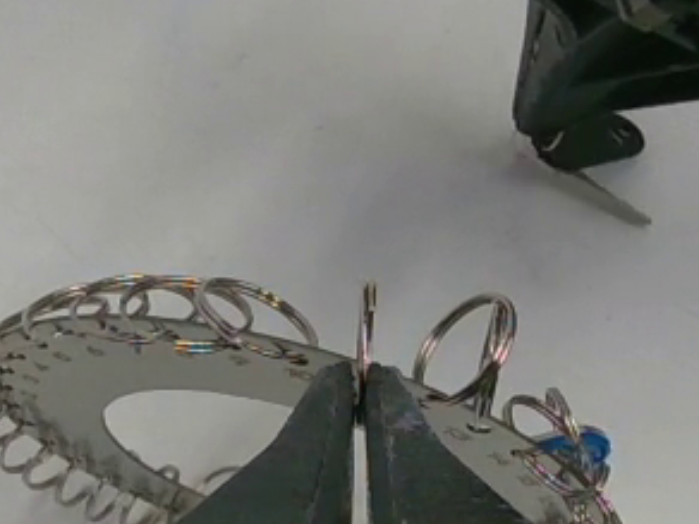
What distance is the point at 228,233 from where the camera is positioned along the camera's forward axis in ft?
1.04

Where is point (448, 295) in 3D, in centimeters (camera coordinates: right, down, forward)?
(3.3, 1.1, 30.7)

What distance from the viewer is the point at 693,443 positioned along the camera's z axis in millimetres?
285

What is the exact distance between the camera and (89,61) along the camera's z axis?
35.1cm

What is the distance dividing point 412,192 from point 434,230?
0.66 inches

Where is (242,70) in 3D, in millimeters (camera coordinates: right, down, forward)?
(-39, -71, 350)

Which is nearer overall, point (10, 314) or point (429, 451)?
point (429, 451)

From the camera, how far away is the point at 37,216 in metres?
0.32

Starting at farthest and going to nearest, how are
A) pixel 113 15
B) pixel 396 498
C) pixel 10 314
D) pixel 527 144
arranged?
1. pixel 113 15
2. pixel 527 144
3. pixel 10 314
4. pixel 396 498

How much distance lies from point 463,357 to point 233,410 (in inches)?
2.90

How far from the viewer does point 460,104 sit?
34.4cm

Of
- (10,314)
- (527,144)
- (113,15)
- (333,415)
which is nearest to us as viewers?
(333,415)

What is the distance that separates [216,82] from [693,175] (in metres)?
0.17

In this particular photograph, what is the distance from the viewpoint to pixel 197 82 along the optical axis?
0.35 metres

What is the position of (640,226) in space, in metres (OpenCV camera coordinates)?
(0.100, -0.012, 0.321)

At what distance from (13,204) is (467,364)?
162mm

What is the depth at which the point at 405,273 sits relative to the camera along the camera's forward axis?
311 millimetres

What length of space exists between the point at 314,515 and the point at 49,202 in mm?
259

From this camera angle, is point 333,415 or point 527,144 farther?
point 527,144

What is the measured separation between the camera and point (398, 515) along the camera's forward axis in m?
0.09

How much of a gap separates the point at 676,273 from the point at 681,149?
2.03 inches

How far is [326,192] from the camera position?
32.5 centimetres

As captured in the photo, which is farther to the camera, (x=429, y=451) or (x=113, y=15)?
(x=113, y=15)
